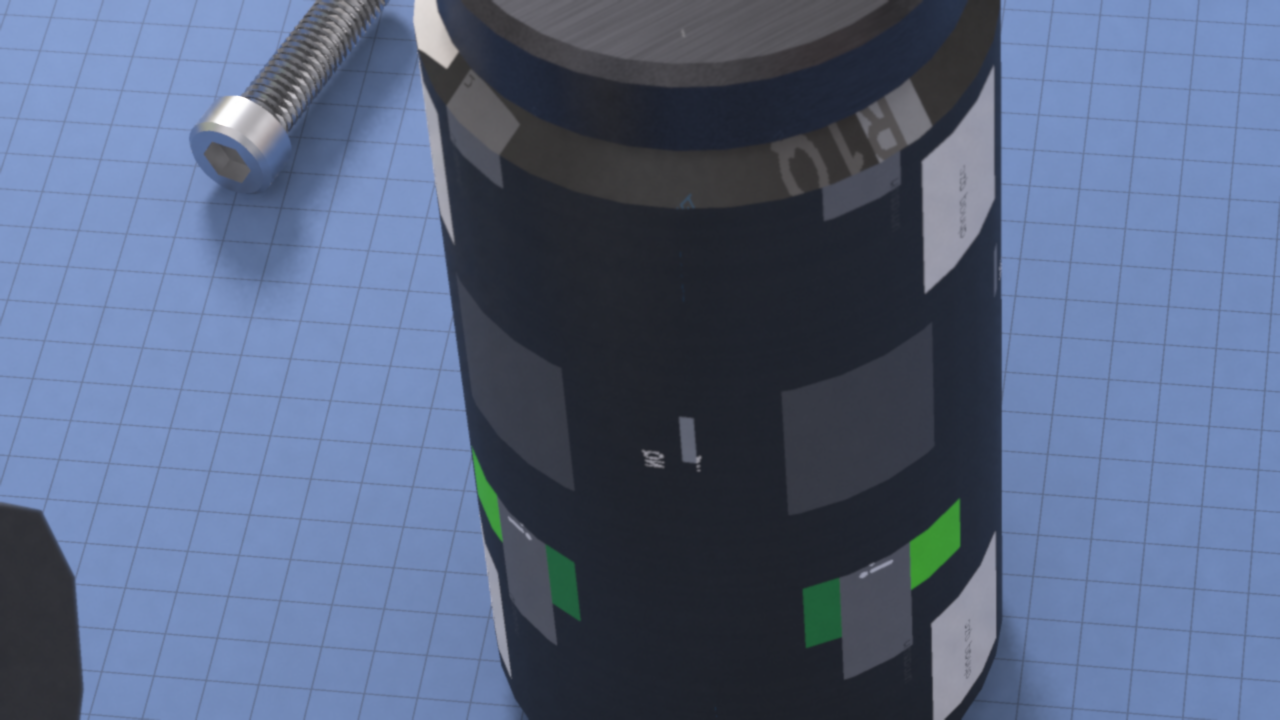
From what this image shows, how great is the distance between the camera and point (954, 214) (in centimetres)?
59.2

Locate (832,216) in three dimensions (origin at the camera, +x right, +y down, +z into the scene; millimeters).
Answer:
(24, -18, 575)

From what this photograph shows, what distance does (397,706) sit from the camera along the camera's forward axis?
687 mm

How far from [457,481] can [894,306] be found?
0.138 m

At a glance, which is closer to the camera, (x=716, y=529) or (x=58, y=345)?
(x=716, y=529)

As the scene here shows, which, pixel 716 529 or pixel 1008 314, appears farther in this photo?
pixel 1008 314

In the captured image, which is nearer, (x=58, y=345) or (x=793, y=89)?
(x=793, y=89)

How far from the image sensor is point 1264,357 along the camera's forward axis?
2.370ft

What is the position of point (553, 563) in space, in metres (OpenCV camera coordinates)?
(-0.012, 0.028, 0.636)

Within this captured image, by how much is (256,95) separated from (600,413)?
0.171m

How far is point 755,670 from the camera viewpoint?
638mm

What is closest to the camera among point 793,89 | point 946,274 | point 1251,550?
point 793,89

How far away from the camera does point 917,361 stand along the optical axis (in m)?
0.605

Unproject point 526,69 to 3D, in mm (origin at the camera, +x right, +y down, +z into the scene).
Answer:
(-14, -35, 566)

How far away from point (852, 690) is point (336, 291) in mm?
137

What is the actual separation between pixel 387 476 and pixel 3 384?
2.57 inches

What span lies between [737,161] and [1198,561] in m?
0.156

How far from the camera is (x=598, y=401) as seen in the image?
1.973 ft

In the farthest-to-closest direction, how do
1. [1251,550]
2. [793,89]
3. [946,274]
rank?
[1251,550] > [946,274] > [793,89]

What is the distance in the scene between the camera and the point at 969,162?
590mm

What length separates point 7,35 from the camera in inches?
30.97

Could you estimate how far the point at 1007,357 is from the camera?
0.725 meters
